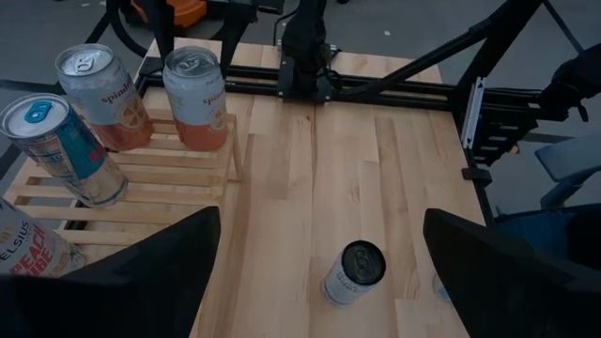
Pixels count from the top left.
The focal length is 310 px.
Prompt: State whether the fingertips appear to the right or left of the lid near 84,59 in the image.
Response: right

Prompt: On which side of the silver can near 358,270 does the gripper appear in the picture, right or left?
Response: left

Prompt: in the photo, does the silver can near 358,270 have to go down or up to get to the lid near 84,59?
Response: up

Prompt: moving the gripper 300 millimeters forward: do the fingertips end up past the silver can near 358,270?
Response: Yep.

